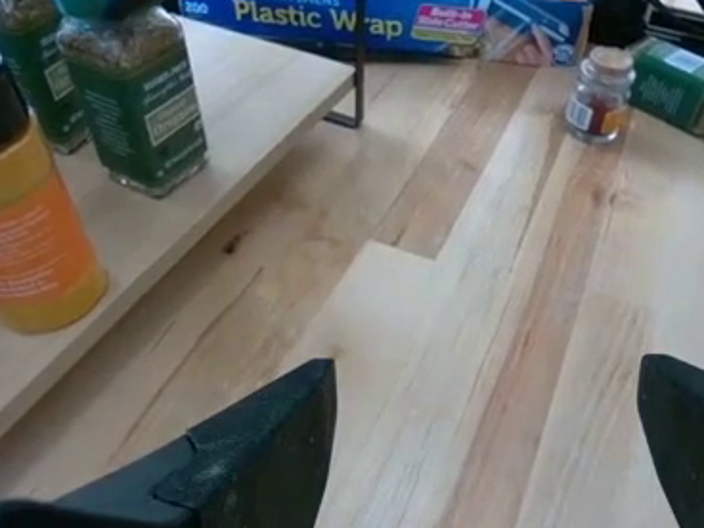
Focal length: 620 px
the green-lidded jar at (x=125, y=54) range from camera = 10.5 in.
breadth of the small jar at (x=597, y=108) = 1.5 in.
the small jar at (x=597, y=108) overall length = 2.6 in.
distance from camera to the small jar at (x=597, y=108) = 17.6 in.
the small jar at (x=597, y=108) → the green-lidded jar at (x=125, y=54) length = 12.3 in.
